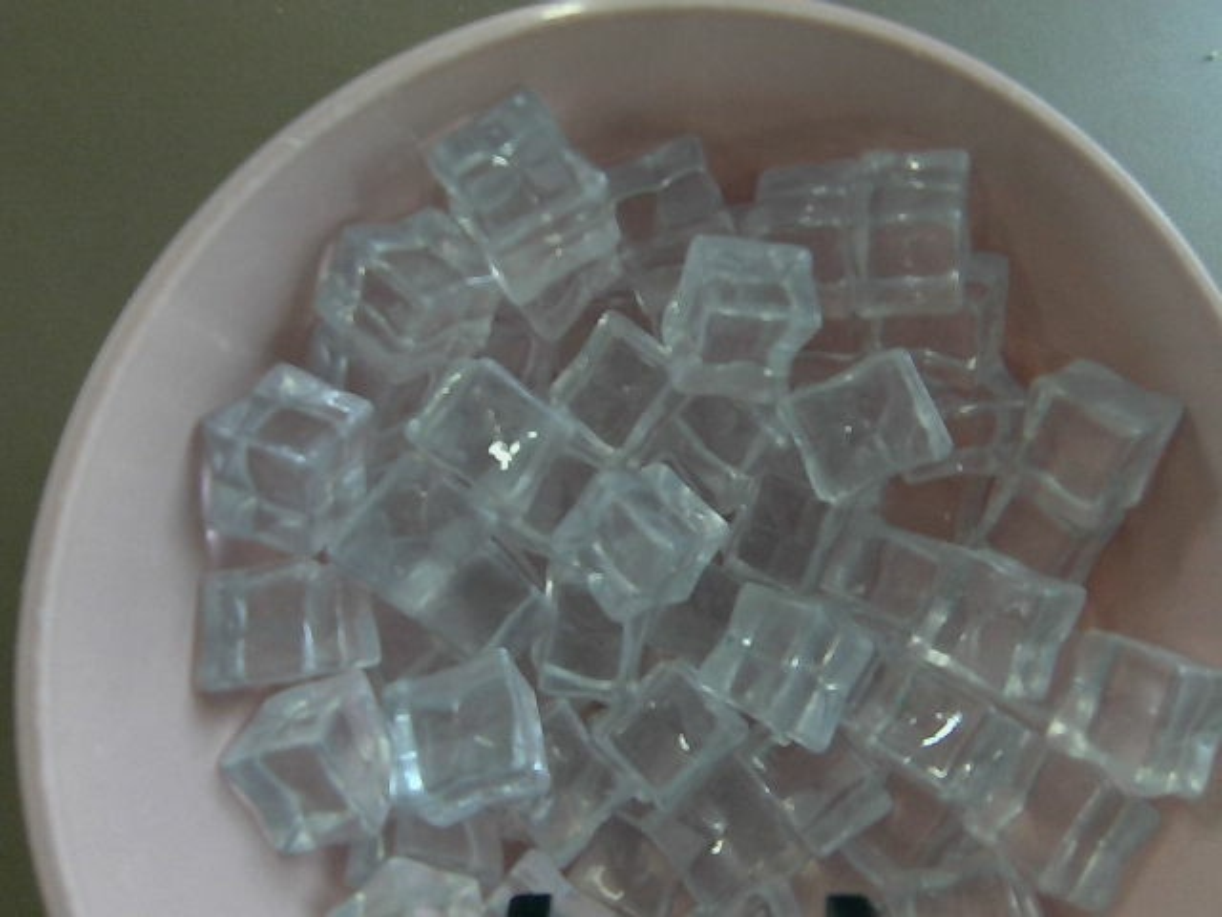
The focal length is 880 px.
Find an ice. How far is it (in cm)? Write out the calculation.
Pixel: (640, 535)
Endpoints: (594, 597), (683, 482)
Size in pixels = sqrt((683 - 594)^2 + (597 - 482)^2) = 145 px
True size ≈ 2.9 cm
Depth = focal length * true size / size in pixels = 880 * 2.9 / 145 = 17.6 cm
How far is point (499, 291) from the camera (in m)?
0.160
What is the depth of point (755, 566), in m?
0.187
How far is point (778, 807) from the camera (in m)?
0.180
